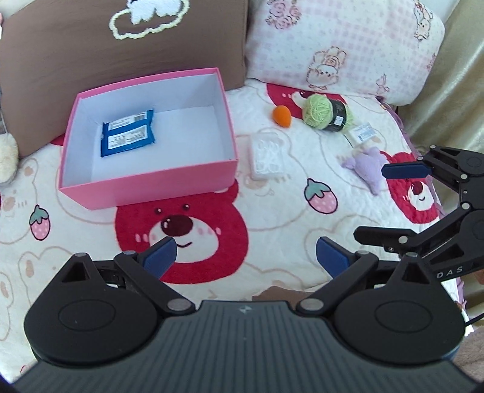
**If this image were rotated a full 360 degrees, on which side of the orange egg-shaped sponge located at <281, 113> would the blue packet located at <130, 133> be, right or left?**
Left.

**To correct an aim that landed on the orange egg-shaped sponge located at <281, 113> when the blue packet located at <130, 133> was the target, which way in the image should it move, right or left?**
Left.

